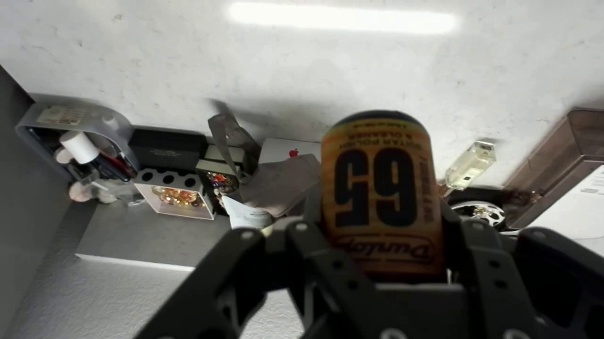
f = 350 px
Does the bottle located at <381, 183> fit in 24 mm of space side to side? No.
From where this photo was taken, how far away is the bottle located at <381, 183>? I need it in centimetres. 13.0 cm.
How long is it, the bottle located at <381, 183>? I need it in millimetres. 67 mm.
